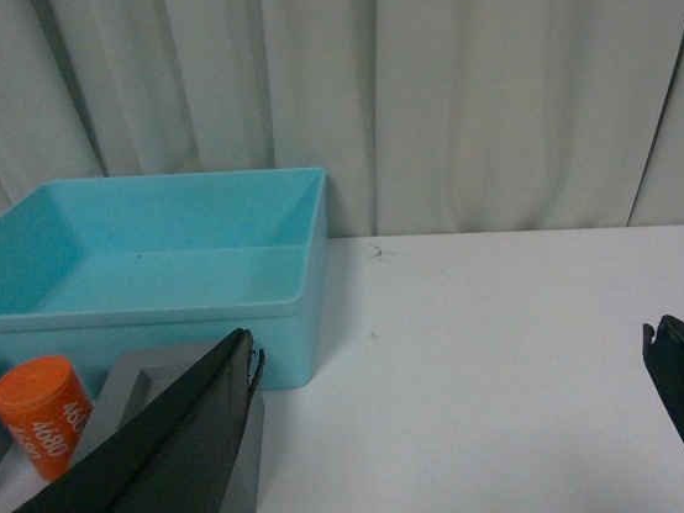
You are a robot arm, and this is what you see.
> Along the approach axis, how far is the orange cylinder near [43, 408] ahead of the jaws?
5 in
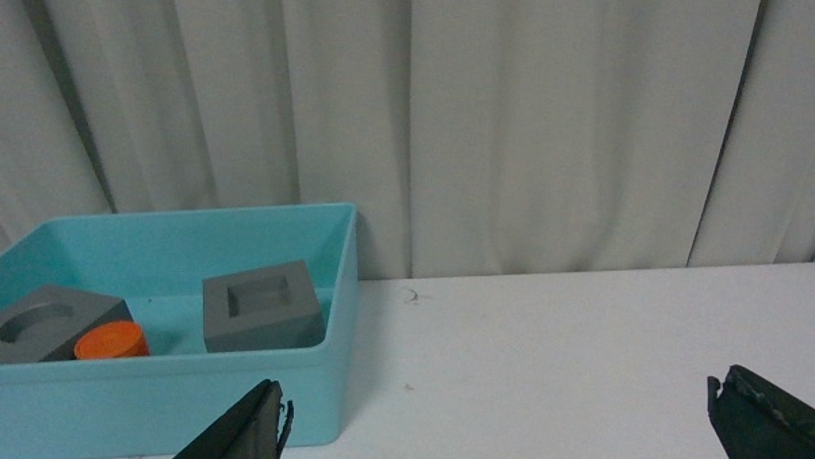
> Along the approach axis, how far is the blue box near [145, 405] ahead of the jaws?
8 in
